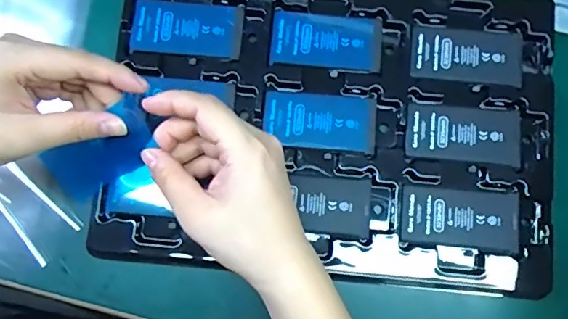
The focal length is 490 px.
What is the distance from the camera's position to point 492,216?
1.168ft

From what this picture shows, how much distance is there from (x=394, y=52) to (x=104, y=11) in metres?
0.235

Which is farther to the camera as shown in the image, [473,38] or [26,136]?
[473,38]

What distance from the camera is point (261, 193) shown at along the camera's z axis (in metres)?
0.277

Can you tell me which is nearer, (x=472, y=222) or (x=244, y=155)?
(x=244, y=155)

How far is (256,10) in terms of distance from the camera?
0.377 meters

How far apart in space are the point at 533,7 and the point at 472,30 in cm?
4.8

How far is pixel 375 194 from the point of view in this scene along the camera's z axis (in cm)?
36.3

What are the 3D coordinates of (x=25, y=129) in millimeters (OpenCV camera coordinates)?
(-150, -18, 282)

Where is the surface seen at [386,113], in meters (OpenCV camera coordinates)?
(0.078, -0.035, 0.369)

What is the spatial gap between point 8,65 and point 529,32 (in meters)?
0.358

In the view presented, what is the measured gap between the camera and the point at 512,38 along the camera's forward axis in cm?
37.6

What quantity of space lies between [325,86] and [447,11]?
11.3cm

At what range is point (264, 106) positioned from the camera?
367mm

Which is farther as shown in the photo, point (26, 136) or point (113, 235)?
point (113, 235)

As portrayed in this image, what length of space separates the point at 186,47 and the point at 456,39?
0.685 ft

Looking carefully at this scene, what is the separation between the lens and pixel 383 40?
376mm

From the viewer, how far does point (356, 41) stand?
37.6cm

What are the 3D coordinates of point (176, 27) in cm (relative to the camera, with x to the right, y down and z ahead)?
(-8.4, -10.3, 37.7)

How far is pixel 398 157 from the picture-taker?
14.24 inches

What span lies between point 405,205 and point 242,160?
144 mm
